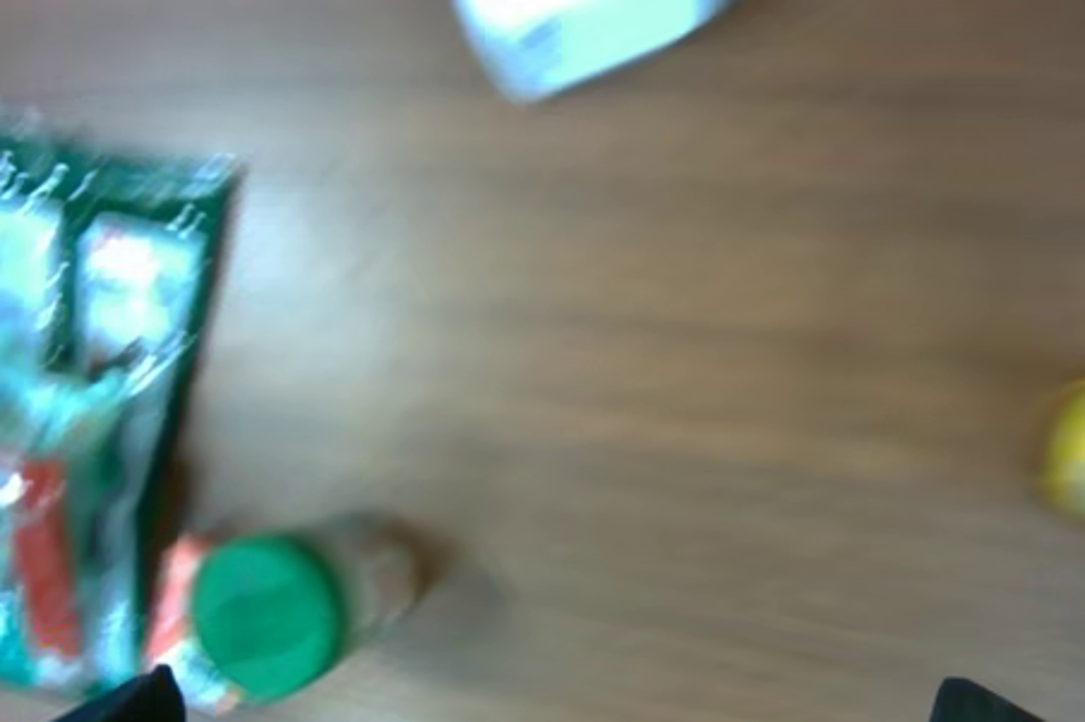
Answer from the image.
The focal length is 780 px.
The longer of the jar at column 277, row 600 and the packet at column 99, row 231 in real life is the packet.
From the camera's view, relative to the packet, the jar is on the right.
Sliding the packet over to the jar would move it in the image in this vertical direction: down.
